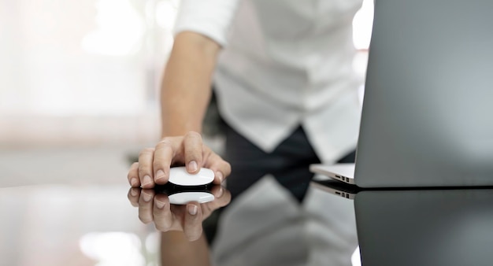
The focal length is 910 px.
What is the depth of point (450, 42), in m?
0.97
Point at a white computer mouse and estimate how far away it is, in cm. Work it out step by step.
Pixel: (190, 178)
Endpoints: (169, 175), (213, 177)
Apparent span = sqrt((213 - 169)^2 + (177 - 175)^2) = 44 px
Real span ≈ 5.3 cm
Depth = focal length * real span / apparent span = 910 * 5.3 / 44 = 109.6 cm
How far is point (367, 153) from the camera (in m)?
1.01
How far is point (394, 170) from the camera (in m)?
1.03
